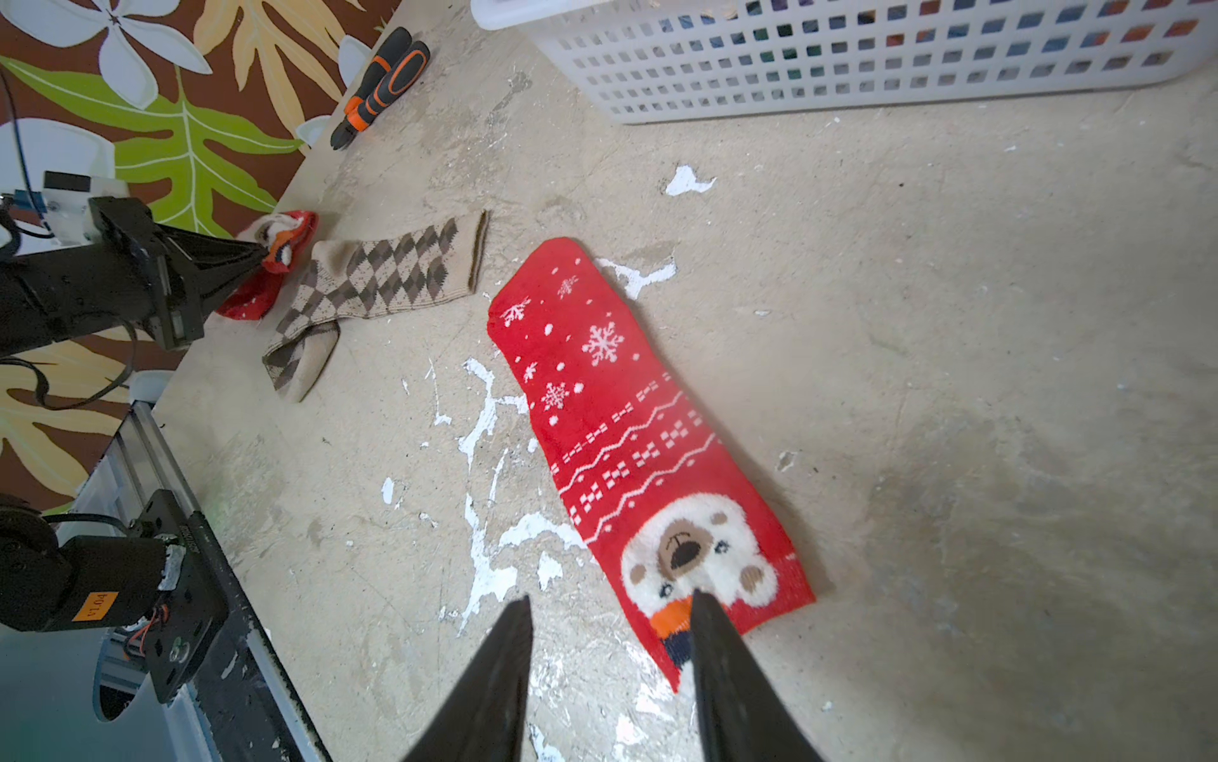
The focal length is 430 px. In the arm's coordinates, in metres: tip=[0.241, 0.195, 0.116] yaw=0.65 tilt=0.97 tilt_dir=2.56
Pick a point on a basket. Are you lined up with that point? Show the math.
Basket: pixel (682, 59)
Going straight down, the gripper lands at: (717, 608)
Error right in the image ~ 0.022 m (measured in the arm's xy plane; from this camera angle, the point appears left of the landing spot)
Error up in the image ~ 0.240 m
Image right, in the arm's axes = (cos(yaw), sin(yaw)) = (cos(0.65), sin(0.65)) = (0.796, 0.605)
Image up, in the arm's axes = (-sin(yaw), cos(yaw)) = (-0.605, 0.796)
Move = error right * image right + error up * image up = 0.022 * (0.796, 0.605) + 0.240 * (-0.605, 0.796) = (-0.128, 0.204) m
Goal = tip + move = (0.241, 0.195) + (-0.128, 0.204) = (0.113, 0.399) m
Length of the move = sqrt((-0.128)**2 + 0.204**2) = 0.241 m
Lined up (within 0.02 m)? 0.241 >= 0.02, so no
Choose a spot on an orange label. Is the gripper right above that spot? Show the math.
Orange label: pixel (99, 601)
Going straight down, the gripper lands at: (717, 608)
Error right in the image ~ -0.442 m
Error up in the image ~ -0.003 m
Image right, in the arm's axes = (cos(yaw), sin(yaw)) = (cos(0.65), sin(0.65)) = (0.796, 0.605)
Image up, in the arm's axes = (-sin(yaw), cos(yaw)) = (-0.605, 0.796)
Move = error right * image right + error up * image up = -0.442 * (0.796, 0.605) + (-0.003) * (-0.605, 0.796) = (-0.350, -0.270) m
Goal = tip + move = (0.241, 0.195) + (-0.350, -0.270) = (-0.109, -0.075) m
Length of the move = sqrt((-0.350)**2 + (-0.270)**2) = 0.442 m
Lined up (within 0.02 m)? 0.442 >= 0.02, so no
